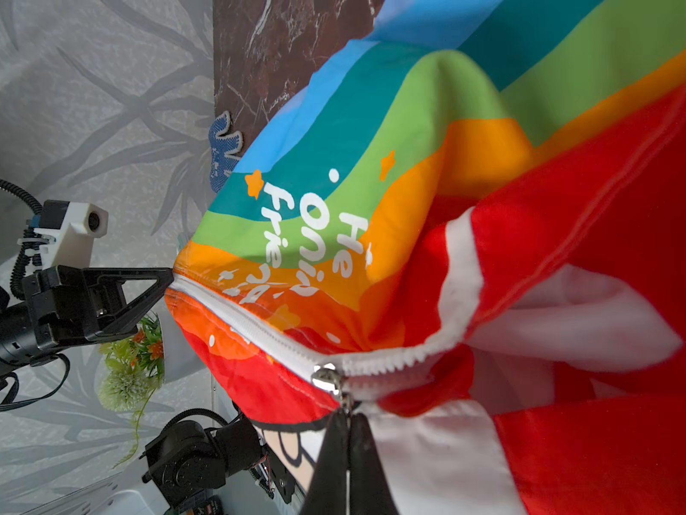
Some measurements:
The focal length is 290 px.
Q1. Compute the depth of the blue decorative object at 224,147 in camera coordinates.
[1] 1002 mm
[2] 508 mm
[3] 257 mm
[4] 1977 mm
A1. 2

